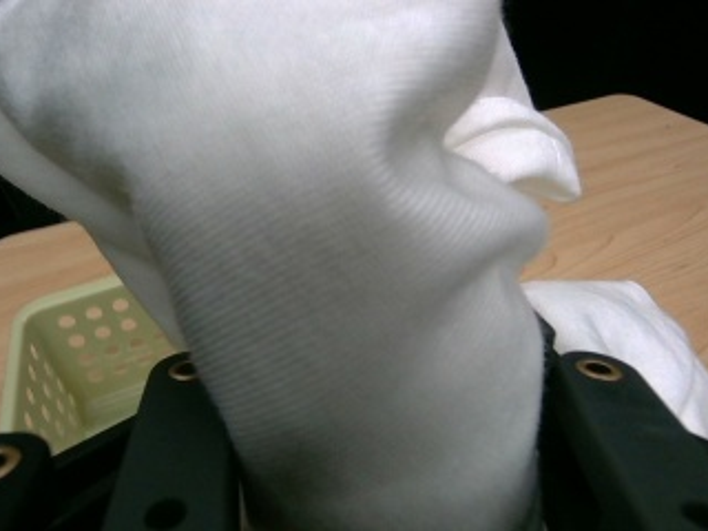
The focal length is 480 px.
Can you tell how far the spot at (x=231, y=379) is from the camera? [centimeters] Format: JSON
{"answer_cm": 6.1}
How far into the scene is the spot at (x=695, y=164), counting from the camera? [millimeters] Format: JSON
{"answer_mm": 540}
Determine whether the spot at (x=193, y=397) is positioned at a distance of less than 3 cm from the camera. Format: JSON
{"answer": false}
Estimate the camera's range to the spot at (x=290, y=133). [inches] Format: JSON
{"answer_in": 1.9}
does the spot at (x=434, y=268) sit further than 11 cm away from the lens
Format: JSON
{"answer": false}
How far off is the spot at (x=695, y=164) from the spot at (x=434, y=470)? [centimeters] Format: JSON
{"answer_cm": 60.9}
